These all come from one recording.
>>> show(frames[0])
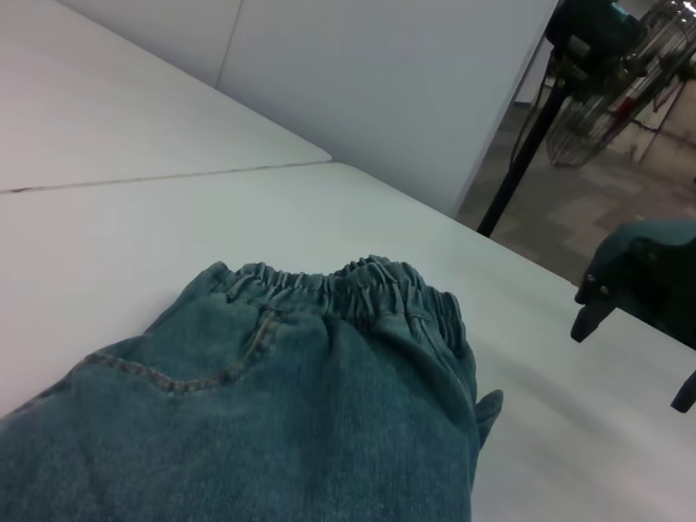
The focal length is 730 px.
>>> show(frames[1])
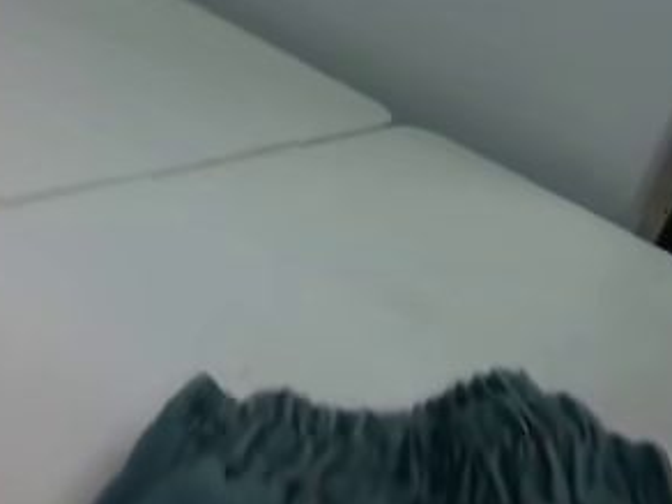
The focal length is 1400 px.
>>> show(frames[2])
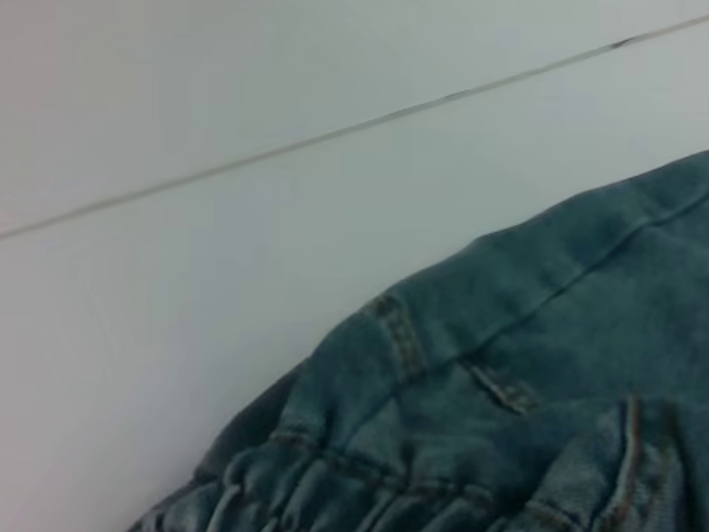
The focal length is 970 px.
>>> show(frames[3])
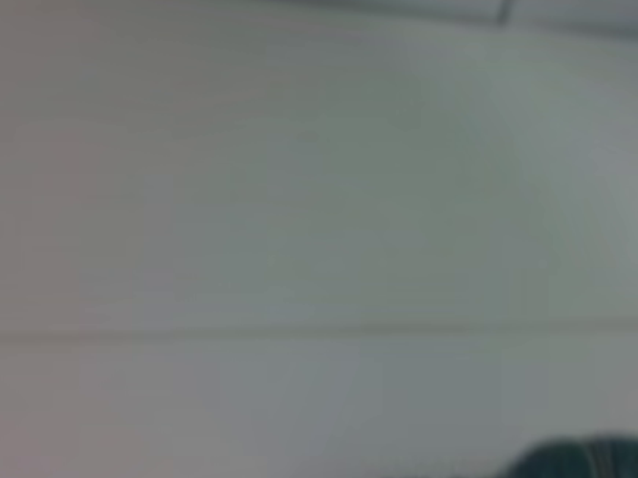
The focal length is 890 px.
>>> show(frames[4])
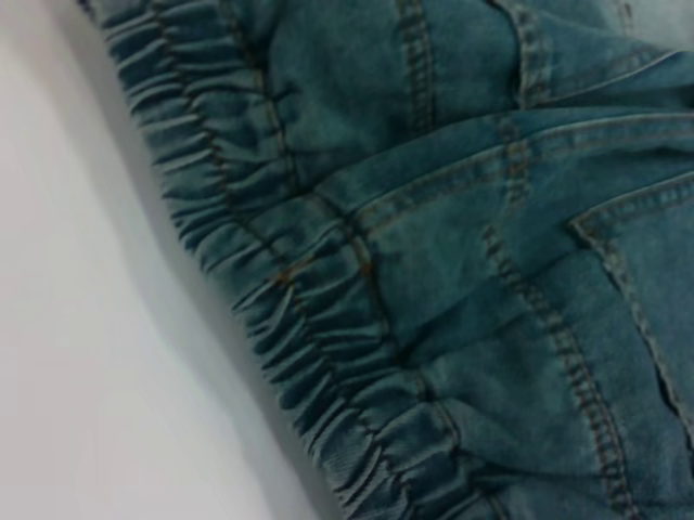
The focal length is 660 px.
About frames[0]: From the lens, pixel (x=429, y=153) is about 0.929 m away.
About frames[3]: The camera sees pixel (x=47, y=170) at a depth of 0.482 m.
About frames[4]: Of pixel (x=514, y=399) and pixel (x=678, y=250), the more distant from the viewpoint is pixel (x=678, y=250).
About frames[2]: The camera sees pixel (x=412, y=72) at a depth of 0.465 m.
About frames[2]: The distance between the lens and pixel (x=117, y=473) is 0.275 m.
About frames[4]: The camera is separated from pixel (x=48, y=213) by 0.203 m.
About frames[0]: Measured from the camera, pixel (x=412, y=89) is 0.923 m away.
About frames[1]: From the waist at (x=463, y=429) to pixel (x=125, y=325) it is 0.176 m.
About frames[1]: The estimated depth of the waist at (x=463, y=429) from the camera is 0.421 m.
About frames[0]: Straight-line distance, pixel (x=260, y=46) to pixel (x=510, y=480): 0.746 m.
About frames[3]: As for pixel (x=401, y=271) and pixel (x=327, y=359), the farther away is pixel (x=401, y=271).
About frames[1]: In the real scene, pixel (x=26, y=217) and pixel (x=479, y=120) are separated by 0.434 m, point to point.
